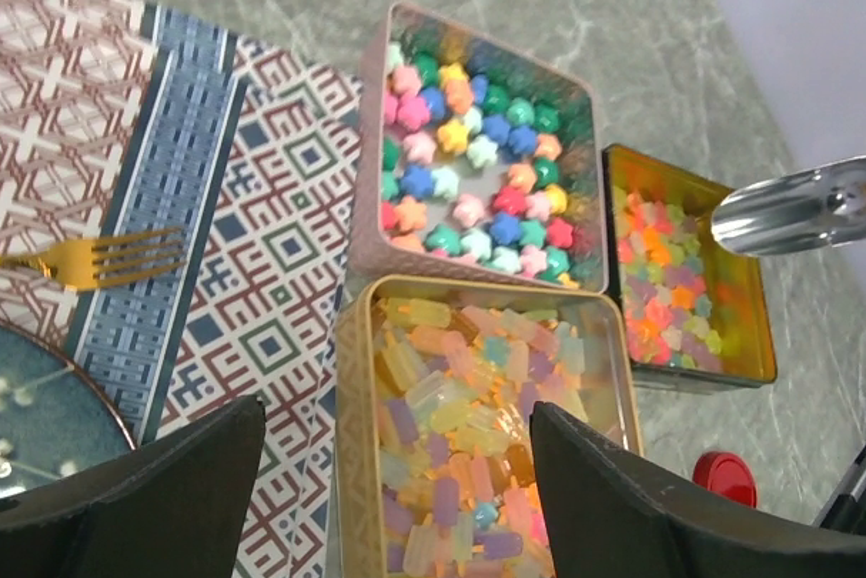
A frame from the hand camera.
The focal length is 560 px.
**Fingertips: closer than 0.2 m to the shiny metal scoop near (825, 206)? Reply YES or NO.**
NO

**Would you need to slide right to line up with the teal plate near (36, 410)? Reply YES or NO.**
NO

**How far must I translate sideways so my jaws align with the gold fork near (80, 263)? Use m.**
left: 0.164

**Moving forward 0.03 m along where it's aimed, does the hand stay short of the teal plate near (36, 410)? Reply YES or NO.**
YES

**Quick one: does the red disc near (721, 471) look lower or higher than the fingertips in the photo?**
lower

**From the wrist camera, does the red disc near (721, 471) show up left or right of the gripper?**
right

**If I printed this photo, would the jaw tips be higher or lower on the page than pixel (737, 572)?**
higher

